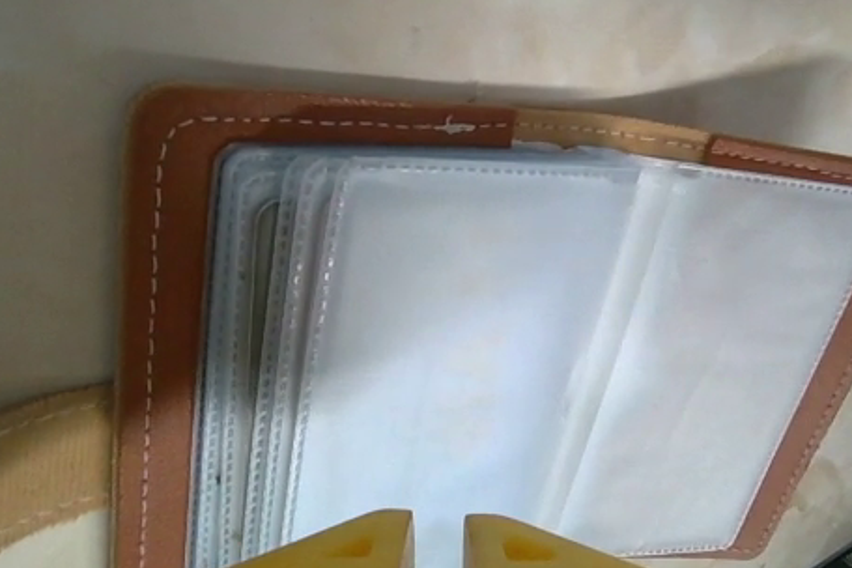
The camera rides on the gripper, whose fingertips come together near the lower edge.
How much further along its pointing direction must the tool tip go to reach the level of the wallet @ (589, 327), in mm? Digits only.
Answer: 46
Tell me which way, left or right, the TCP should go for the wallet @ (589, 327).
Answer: right
